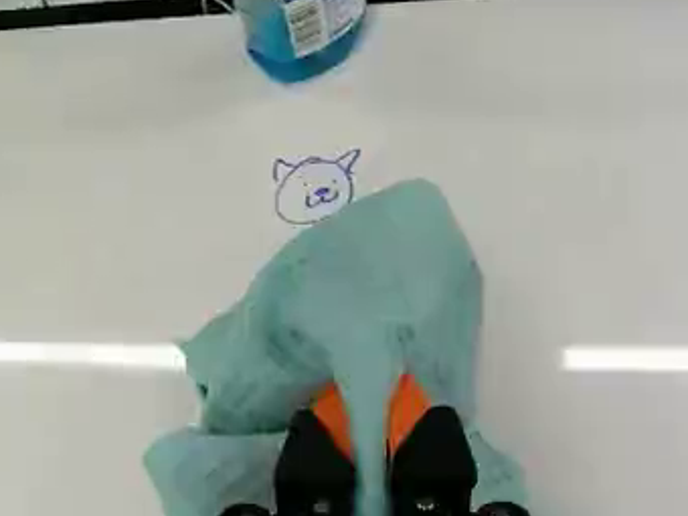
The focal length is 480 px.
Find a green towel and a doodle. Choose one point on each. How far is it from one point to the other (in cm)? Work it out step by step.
Green towel: pixel (371, 298), depth ≈ 15.1 cm
Doodle: pixel (316, 187), depth ≈ 34.2 cm
Offset across the image ≈ 9.2 cm
Depth offset = 34.2 - 15.1 = 19.1 cm
Total distance = √(offset across the image² + depth offset²) = √(9.2² + 19.1²) = 21.2 cm
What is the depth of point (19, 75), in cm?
43.3
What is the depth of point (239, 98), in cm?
39.6
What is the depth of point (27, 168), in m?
0.371
